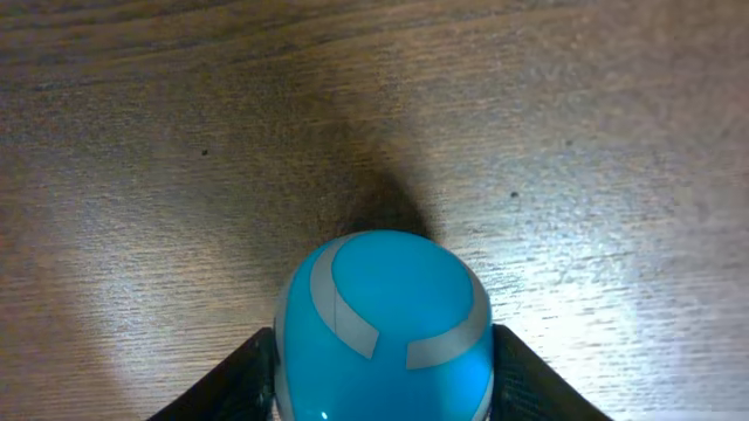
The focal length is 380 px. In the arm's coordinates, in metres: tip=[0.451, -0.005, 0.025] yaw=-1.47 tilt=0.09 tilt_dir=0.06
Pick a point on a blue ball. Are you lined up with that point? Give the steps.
Blue ball: at (385, 316)
Going straight down, the gripper lands at: (370, 348)
Error right in the image ~ 0.003 m
Error up in the image ~ 0.017 m
Image right, in the arm's axes = (cos(yaw), sin(yaw)) = (cos(-1.47), sin(-1.47)) = (0.101, -0.995)
Image up, in the arm's axes = (-sin(yaw), cos(yaw)) = (0.995, 0.101)
Move = error right * image right + error up * image up = 0.003 * (0.101, -0.995) + 0.017 * (0.995, 0.101) = (0.017, -0.001) m
Goal = tip + move = (0.451, -0.005) + (0.017, -0.001) = (0.468, -0.006) m
Length of the move = sqrt(0.017**2 + (-0.001)**2) = 0.017 m
Lined up (within 0.02 m)? 0.017 < 0.02, so yes
